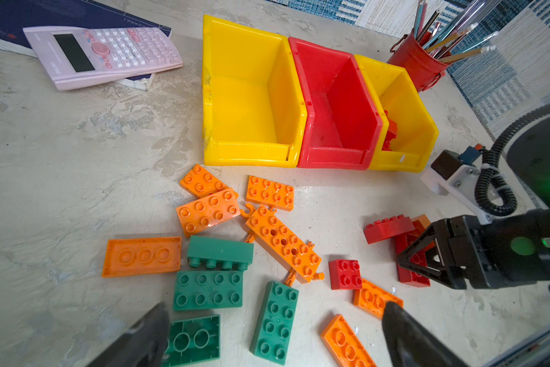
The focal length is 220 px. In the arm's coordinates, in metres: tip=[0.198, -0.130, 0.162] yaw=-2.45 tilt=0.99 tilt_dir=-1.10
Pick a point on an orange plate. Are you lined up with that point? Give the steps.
Orange plate: pixel (140, 256)
Where the gripper would land, going straight down: (225, 312)
Offset right in the picture ~ -0.086 m
Offset up in the picture ~ 0.045 m
Picture right, in the arm's axes = (cos(yaw), sin(yaw)) = (cos(-2.45), sin(-2.45)) = (-0.770, -0.638)
Picture up, in the arm's axes = (-sin(yaw), cos(yaw)) = (0.638, -0.770)
Move = offset right * picture right + offset up * picture up = -0.086 * (-0.770, -0.638) + 0.045 * (0.638, -0.770) = (0.095, 0.020) m
New position = tip + move = (0.198, -0.130) + (0.095, 0.020) = (0.293, -0.110) m
Distance to move = sqrt(0.095**2 + 0.020**2) = 0.097 m
Lined up (within 0.02 m)? 0.097 >= 0.02, so no
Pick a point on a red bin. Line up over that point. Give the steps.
Red bin: pixel (344, 121)
Where the gripper would land, going straight down: (225, 312)
Offset right in the picture ~ 0.170 m
Offset up in the picture ~ 0.268 m
Picture right, in the arm's axes = (cos(yaw), sin(yaw)) = (cos(-2.45), sin(-2.45)) = (-0.770, -0.638)
Picture up, in the arm's axes = (-sin(yaw), cos(yaw)) = (0.638, -0.770)
Move = offset right * picture right + offset up * picture up = 0.170 * (-0.770, -0.638) + 0.268 * (0.638, -0.770) = (0.040, -0.315) m
New position = tip + move = (0.198, -0.130) + (0.040, -0.315) = (0.238, -0.445) m
Distance to move = sqrt(0.040**2 + (-0.315)**2) = 0.318 m
Already lined up (within 0.02 m)? 0.318 >= 0.02, so no
